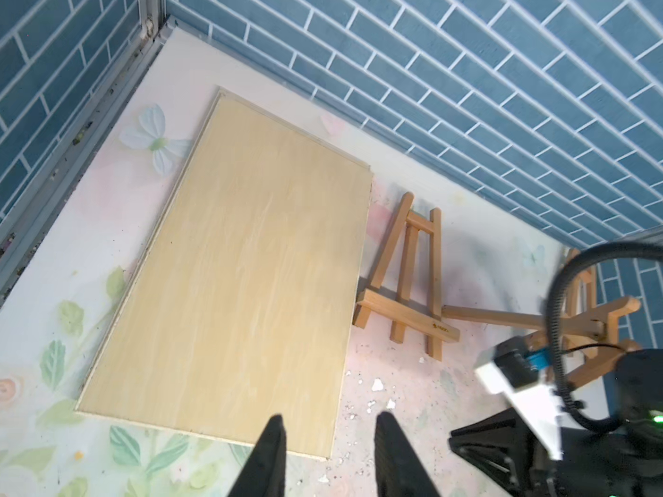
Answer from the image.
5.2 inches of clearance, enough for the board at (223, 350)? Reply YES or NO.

NO

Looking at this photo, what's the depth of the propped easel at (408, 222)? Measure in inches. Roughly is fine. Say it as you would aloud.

Twenty-five inches

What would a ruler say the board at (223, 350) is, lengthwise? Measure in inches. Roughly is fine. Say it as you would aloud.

Eighteen inches

